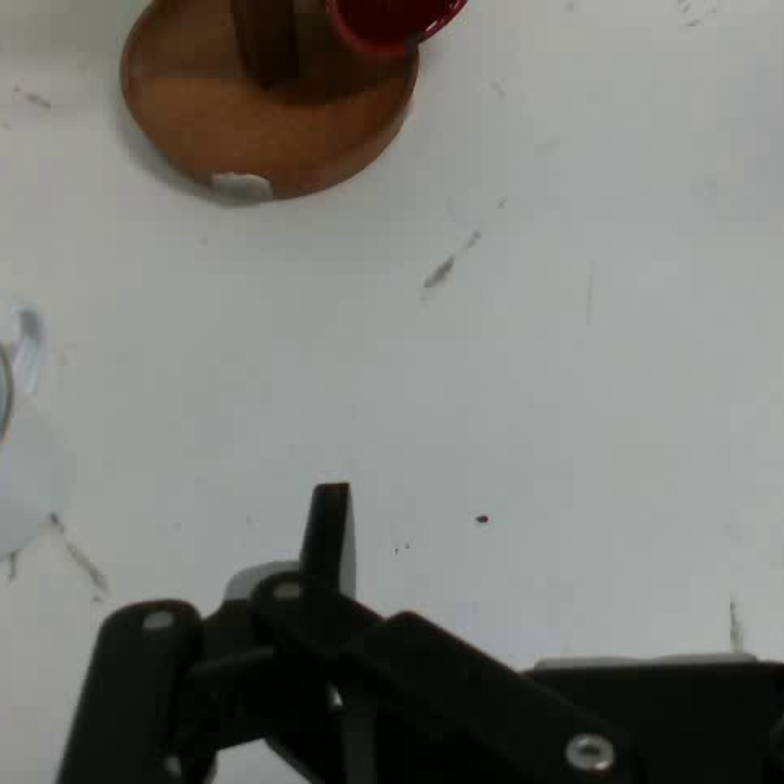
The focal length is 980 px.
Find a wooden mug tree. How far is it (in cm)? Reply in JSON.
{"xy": [245, 89], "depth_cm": 49.1}
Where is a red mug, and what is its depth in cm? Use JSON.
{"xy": [383, 28], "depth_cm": 46.2}
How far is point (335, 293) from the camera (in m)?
0.462
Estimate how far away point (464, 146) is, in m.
0.501
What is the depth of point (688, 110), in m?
0.515
